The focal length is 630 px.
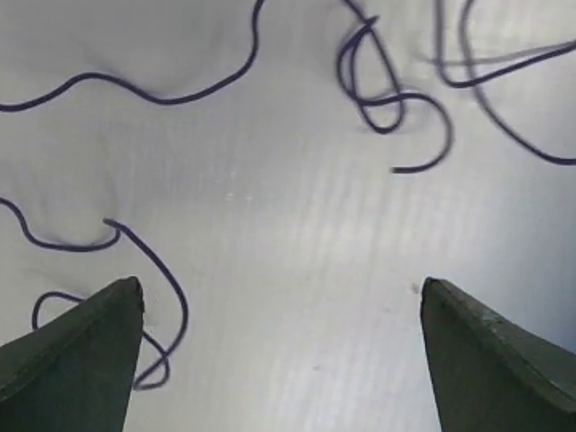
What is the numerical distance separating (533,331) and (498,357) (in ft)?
0.535

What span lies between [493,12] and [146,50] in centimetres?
10.5

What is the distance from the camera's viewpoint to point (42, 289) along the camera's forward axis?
0.757 feet

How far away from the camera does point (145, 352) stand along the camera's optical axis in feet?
0.802

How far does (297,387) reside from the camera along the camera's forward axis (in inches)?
10.02

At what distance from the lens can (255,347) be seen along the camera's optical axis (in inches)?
9.64

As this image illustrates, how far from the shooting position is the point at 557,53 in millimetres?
195

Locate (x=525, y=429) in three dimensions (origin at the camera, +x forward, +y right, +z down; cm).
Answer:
(8.4, 3.2, 2.9)

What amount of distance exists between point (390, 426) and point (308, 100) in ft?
0.480

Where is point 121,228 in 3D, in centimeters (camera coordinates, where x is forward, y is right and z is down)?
(22.0, -5.8, 0.4)

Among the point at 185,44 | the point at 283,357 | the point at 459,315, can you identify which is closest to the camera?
the point at 459,315

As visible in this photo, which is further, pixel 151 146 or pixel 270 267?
pixel 270 267

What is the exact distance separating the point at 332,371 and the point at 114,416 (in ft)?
0.458

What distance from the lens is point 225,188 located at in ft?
0.701

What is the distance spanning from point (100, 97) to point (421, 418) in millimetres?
181

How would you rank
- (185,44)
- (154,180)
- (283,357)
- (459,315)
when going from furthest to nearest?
(283,357)
(154,180)
(185,44)
(459,315)

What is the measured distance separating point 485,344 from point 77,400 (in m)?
0.067

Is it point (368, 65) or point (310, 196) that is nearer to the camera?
point (368, 65)

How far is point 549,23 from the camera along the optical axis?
0.190 metres

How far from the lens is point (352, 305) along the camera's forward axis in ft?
0.776

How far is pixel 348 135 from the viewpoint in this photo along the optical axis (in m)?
0.206

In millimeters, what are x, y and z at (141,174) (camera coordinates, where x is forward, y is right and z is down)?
(210, -49, -14)

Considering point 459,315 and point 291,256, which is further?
point 291,256
